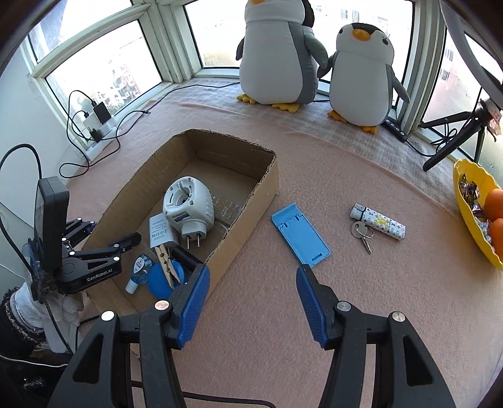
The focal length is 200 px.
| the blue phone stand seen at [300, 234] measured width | 37 mm |
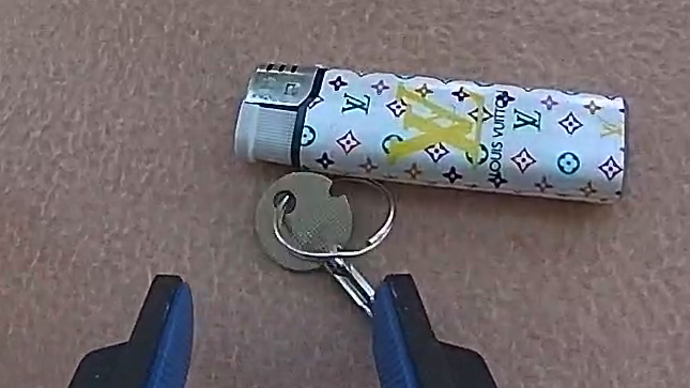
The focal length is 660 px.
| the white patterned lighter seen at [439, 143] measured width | 22 mm |
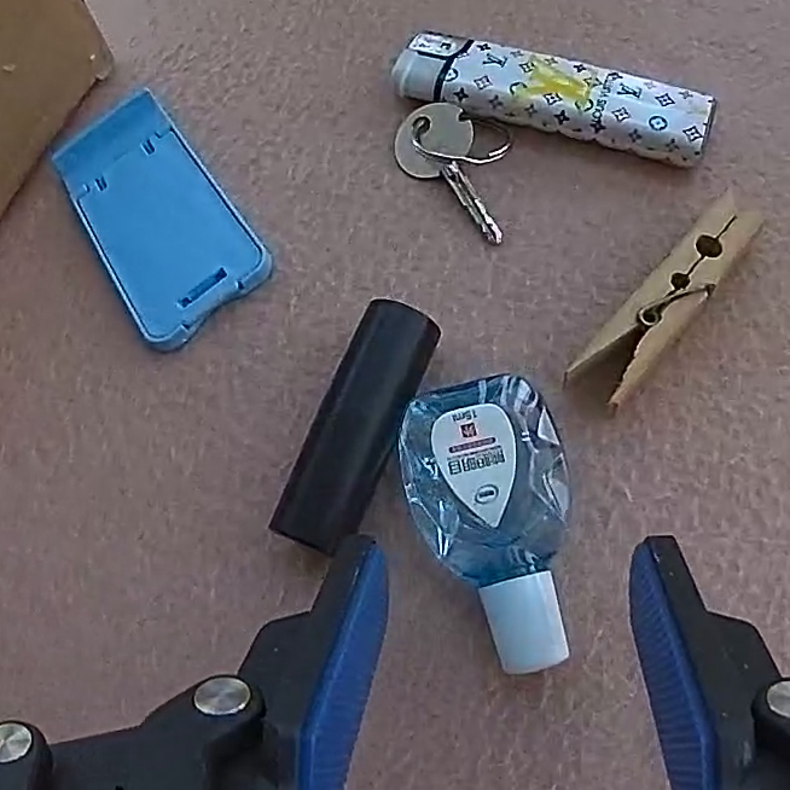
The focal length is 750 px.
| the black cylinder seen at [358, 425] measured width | 16 mm |
